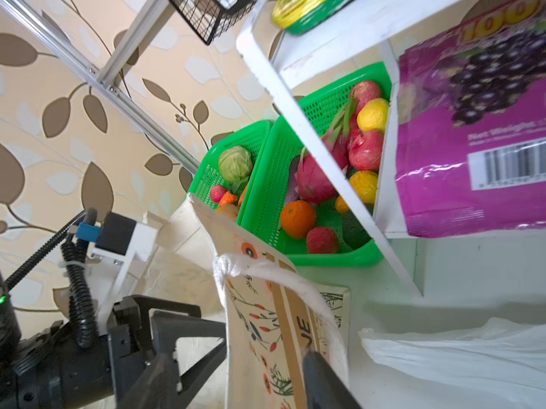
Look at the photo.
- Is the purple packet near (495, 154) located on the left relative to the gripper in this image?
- No.
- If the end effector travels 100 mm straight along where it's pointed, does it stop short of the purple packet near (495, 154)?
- No.
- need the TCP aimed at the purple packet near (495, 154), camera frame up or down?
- Direction: up.
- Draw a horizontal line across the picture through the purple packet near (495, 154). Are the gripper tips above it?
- No.
